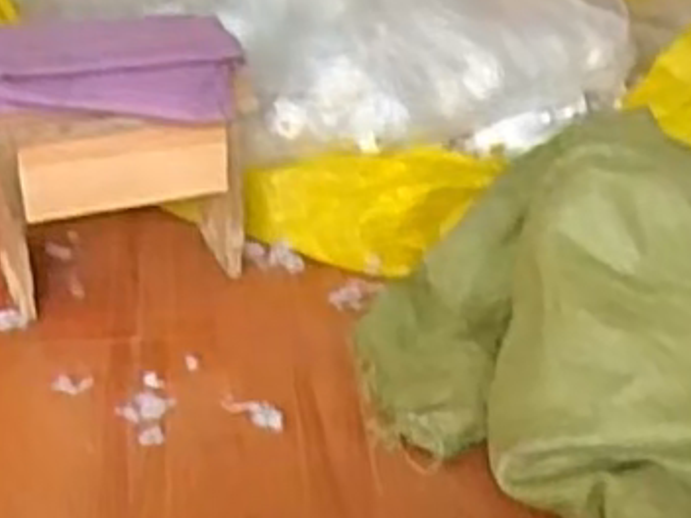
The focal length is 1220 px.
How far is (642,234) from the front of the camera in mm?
1181

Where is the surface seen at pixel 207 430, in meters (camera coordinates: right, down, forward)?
(-0.138, 0.172, 1.233)

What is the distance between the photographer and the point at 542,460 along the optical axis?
113.6 centimetres

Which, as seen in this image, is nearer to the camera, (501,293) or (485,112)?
(501,293)

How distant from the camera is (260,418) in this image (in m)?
1.250

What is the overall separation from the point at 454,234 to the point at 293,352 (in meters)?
0.242

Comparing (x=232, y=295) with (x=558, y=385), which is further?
(x=232, y=295)

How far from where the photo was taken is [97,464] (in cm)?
119.2

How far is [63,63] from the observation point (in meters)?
1.261

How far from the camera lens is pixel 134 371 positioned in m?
1.302

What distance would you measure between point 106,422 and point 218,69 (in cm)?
38.8

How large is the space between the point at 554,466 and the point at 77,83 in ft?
2.010

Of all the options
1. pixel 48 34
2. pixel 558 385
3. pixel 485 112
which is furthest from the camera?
pixel 485 112

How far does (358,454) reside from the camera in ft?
3.958

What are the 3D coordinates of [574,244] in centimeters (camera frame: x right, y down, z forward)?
(22.7, -1.5, 119.9)

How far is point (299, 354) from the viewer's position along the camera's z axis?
4.419ft

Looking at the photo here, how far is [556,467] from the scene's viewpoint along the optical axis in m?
1.137

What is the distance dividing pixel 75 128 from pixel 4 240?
19.3 cm

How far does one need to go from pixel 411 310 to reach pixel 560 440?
0.991 feet

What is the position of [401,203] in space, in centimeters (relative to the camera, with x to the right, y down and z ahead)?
(6.7, -6.7, 146.3)

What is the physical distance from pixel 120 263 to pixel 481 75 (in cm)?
50.7

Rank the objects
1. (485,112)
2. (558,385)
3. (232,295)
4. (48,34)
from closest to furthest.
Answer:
1. (558,385)
2. (48,34)
3. (232,295)
4. (485,112)

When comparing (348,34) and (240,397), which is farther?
(348,34)
